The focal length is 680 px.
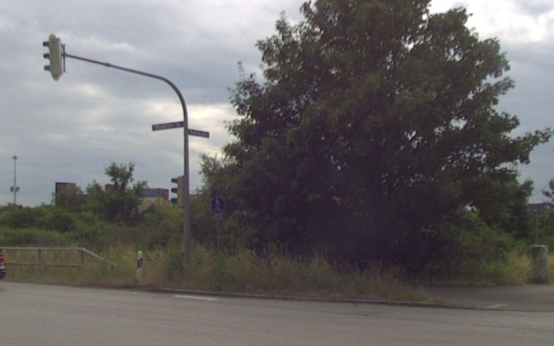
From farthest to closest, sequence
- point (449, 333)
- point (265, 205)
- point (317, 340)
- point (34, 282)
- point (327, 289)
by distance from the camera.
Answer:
point (265, 205)
point (34, 282)
point (327, 289)
point (449, 333)
point (317, 340)

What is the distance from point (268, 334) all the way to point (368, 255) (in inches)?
500

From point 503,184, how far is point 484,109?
2574mm

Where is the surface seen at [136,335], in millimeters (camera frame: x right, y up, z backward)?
(-2181, -2446, -10210)

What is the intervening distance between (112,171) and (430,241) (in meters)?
40.6

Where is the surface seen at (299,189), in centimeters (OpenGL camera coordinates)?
(74, -54, -2210)

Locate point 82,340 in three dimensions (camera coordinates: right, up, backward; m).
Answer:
(-2.87, -2.40, -9.68)

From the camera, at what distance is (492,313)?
47.1 ft

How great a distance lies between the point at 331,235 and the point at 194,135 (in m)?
6.14

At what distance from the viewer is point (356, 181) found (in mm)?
19779

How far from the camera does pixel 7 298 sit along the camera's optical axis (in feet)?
56.1

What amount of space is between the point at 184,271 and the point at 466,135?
353 inches

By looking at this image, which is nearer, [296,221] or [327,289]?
[327,289]

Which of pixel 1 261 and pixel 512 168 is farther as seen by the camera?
pixel 512 168

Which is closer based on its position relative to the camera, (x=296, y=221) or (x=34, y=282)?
(x=34, y=282)

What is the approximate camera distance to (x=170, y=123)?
19628mm

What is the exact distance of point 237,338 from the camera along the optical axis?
32.8 ft

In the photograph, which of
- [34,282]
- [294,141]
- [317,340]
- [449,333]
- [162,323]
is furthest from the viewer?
[34,282]

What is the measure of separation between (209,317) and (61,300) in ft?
16.6

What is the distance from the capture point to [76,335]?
10.2m

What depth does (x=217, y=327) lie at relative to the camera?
1115cm

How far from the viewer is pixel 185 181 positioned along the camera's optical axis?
19202 mm

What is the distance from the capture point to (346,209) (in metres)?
22.2
